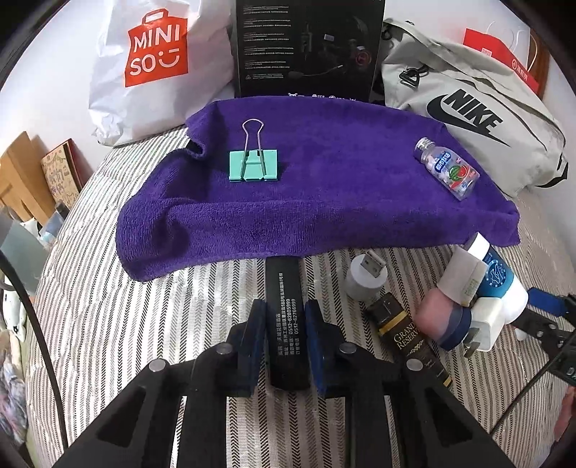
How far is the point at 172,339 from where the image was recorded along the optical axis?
0.373 feet

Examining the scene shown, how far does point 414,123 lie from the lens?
242mm

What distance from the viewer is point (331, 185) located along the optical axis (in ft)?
0.59

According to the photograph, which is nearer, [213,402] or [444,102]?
[213,402]

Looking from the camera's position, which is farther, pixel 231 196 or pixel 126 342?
pixel 231 196

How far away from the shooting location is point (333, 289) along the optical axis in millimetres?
134

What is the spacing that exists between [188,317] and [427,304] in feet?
0.48

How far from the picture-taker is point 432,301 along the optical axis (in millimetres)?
112

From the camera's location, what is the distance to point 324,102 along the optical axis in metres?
0.24

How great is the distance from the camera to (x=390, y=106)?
0.29 m

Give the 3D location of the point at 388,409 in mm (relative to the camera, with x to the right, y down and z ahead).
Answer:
(59, 91, 91)

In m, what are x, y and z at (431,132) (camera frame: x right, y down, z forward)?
(0.215, -0.172, 0.238)

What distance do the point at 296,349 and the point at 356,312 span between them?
4.5cm

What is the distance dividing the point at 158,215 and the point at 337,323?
0.12m

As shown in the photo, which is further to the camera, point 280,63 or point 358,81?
point 358,81

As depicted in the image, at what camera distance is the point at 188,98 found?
0.726 ft

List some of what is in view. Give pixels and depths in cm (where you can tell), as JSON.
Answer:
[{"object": "green binder clip", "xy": [254, 167], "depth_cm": 17.7}, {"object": "blue-and-white tube", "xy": [500, 277]}, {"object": "purple towel", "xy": [324, 202], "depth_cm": 12.3}, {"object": "Miniso bag", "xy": [155, 65]}, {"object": "small clear candy bottle", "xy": [448, 169]}, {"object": "long black box", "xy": [286, 320], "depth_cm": 11.2}]

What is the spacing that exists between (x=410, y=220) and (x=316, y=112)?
0.20m
